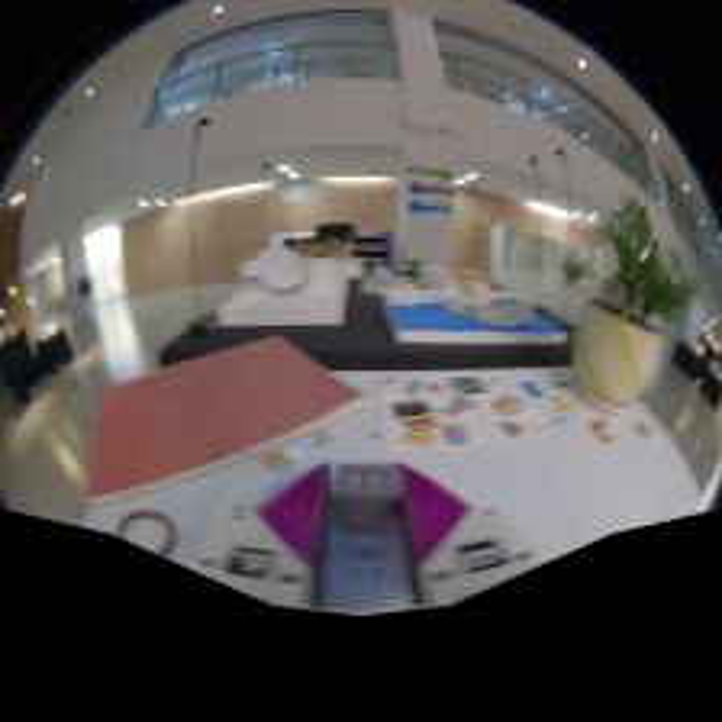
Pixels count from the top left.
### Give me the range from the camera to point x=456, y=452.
0.28m

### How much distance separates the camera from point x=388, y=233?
4.99m

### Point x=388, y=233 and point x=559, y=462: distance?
5.38m

